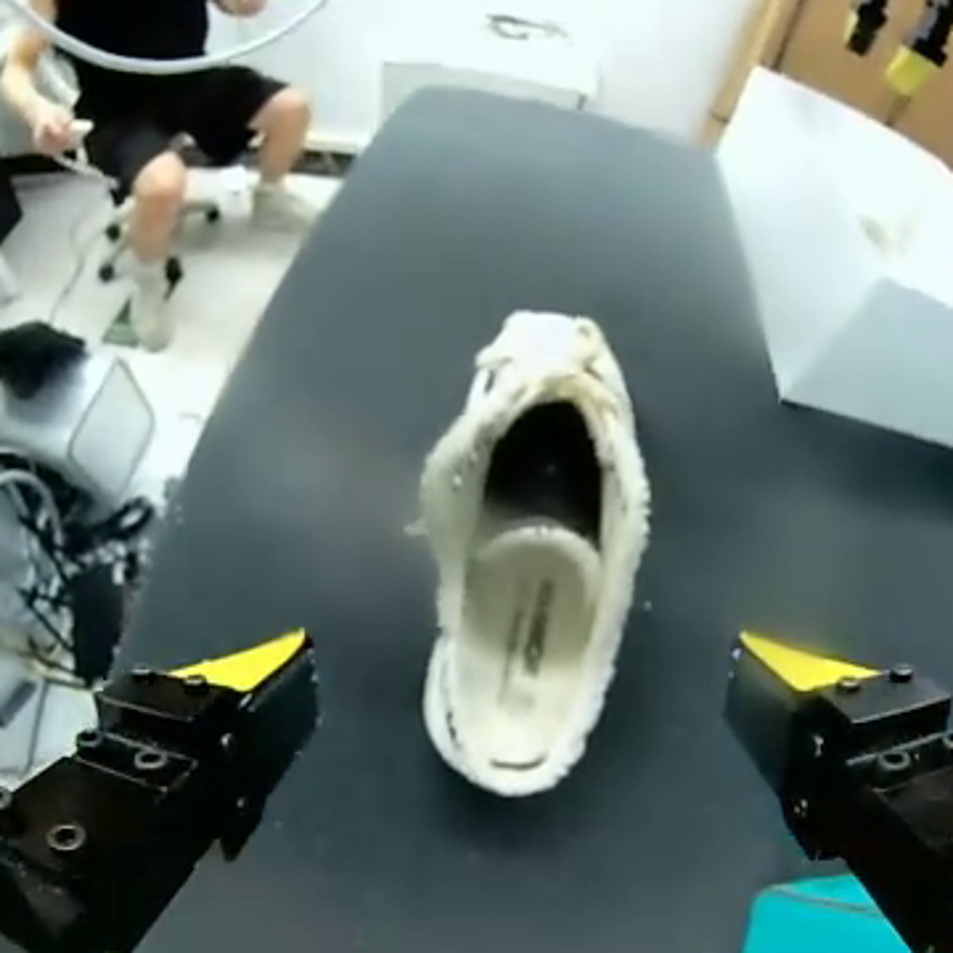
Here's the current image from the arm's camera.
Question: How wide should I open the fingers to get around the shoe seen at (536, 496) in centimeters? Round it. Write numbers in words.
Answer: eight centimetres

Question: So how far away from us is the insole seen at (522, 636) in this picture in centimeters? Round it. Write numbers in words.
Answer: twenty-six centimetres

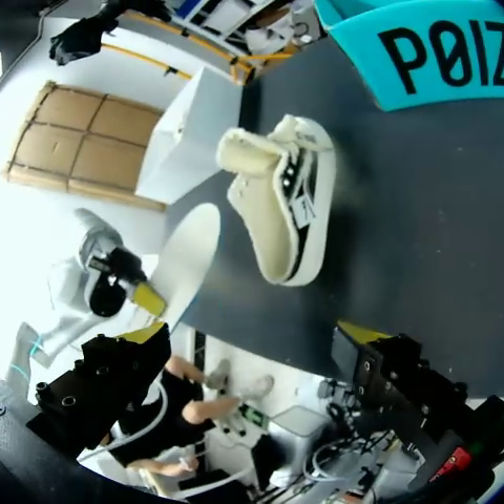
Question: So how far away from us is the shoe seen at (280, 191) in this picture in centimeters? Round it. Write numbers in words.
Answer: twenty-three centimetres

